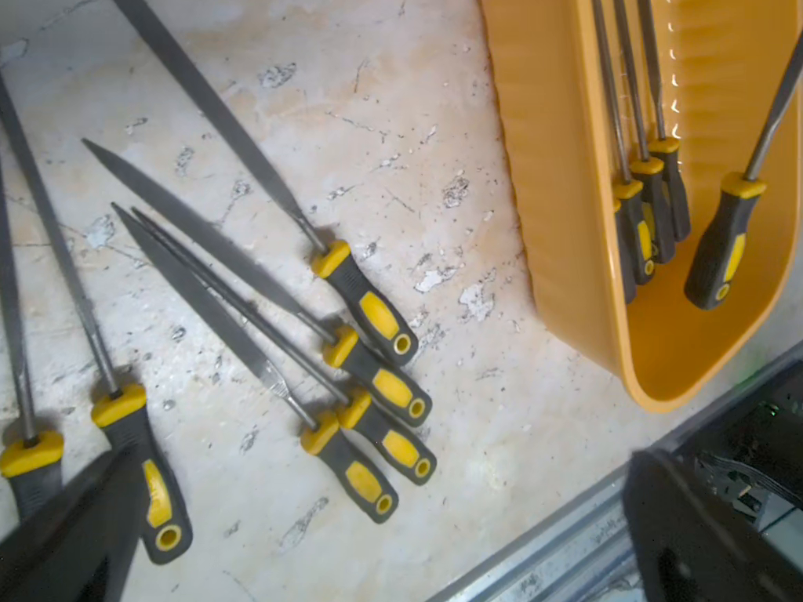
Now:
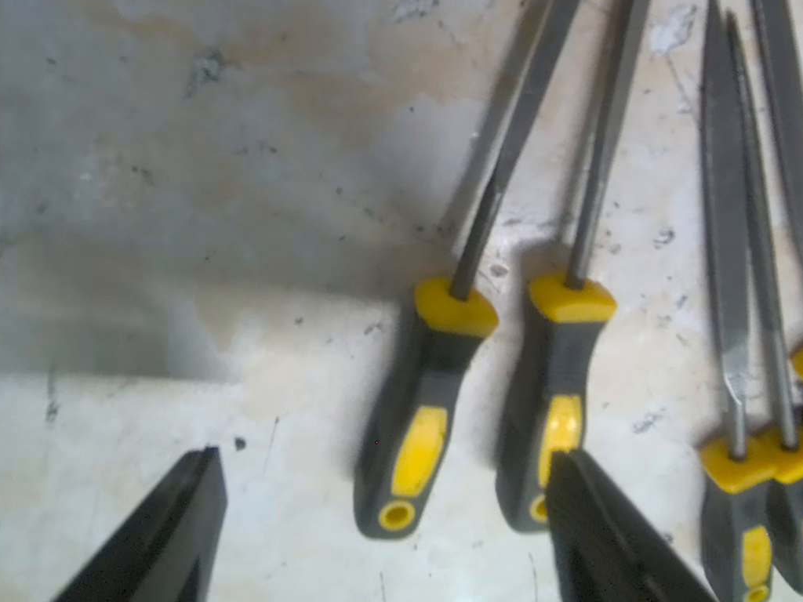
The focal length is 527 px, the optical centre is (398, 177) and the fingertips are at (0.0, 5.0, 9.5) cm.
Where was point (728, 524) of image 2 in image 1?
[336, 472]
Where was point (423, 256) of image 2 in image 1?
[2, 431]
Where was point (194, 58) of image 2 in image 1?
out of view
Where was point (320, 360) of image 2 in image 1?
out of view
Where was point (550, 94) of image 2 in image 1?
[31, 301]
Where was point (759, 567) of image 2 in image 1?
[371, 486]
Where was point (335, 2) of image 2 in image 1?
out of view
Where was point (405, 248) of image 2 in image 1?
out of view
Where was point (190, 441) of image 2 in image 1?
out of view
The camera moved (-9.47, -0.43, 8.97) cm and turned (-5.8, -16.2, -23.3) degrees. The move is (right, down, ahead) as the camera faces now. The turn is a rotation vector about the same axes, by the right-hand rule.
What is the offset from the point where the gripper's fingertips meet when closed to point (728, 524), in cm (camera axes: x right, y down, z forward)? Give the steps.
In image 1: (336, 472)
Lens distortion: small
Without the rotation = (336, 472) rotated by (5.8, 16.2, 23.3) degrees = (387, 385)
Shift in x = 387 - 728 = -341 px
Pixels from centre = 387 - 398 = -11 px
Depth = (focal length · move right - pixels from centre · move ahead) / shift = (527 · (-9.47) - (-11) · 8.97) / (-341) = (-4990.69 - (-98.67)) / (-341) = -4892.02 / (-341) = 14.3 cm
Right of the camera ≈ 9.0 cm
Down from the camera ≈ 8.9 cm
From the fingertips = (right, down, depth) - fingertips = (9.0, 8.9, 14.3) - (0.0, 5.0, 9.5) = (9.0, 3.9, 4.8) cm
Would closing now pinch that exact spot? no
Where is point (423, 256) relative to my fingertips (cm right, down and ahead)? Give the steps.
In image 1: (2, 431)
Lens distortion: small
Without the rotation = (2, 431) rotated by (5.8, 16.2, 23.3) degrees = (160, 219)
Shift in x = 160 - 423 = -263 px
Pixels from centre = 160 - 398 = -238 px
Depth = (focal length · move right - pixels from centre · move ahead) / shift = (527 · (-9.47) - (-238) · 8.97) / (-263) = (-4990.69 - (-2134.86)) / (-263) = -2855.83 / (-263) = 10.9 cm
Right of the camera = (x - centre x) · depth / focal length = (423 - 398) · 10.9 / 527 = 0.5 cm
Down from the camera = (y - centre y) · depth / focal length = (256 - 177) · 10.9 / 527 = 1.6 cm
From the fingertips = (right, down, depth) - fingertips = (0.5, 1.6, 10.9) - (0.0, 5.0, 9.5) = (0.5, -3.4, 1.4) cm
Would closing now pinch that exact spot? no
